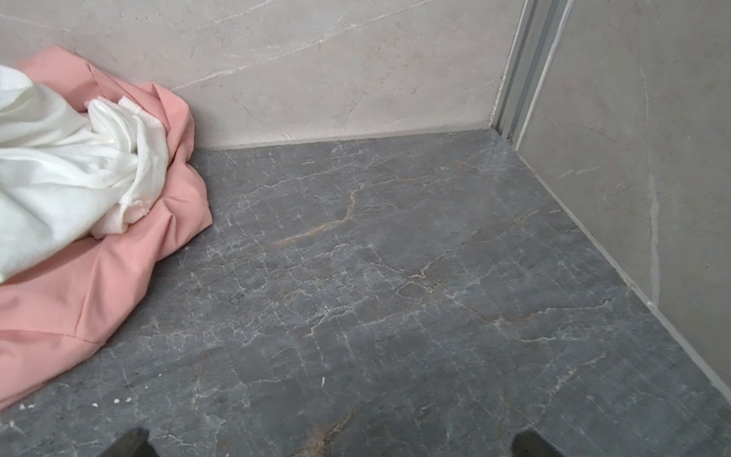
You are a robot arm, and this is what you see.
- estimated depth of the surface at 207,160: 42.3 centimeters
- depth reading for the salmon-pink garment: 22.1 centimeters
